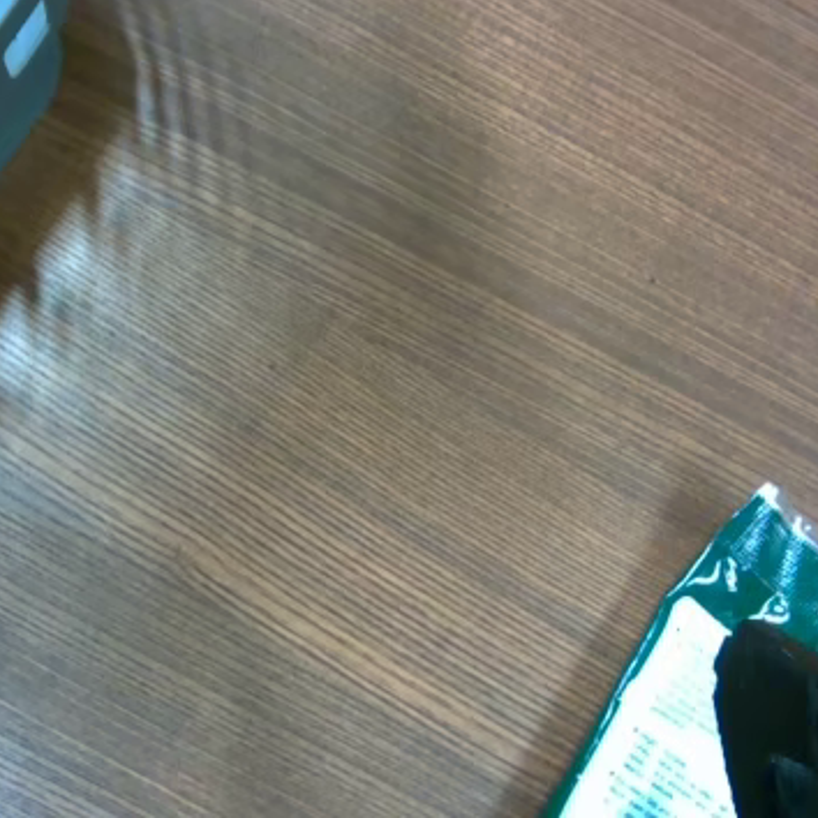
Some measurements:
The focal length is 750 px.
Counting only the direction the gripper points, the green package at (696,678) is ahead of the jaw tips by 106 mm.
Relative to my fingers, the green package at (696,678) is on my right.
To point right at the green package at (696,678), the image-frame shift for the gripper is down.
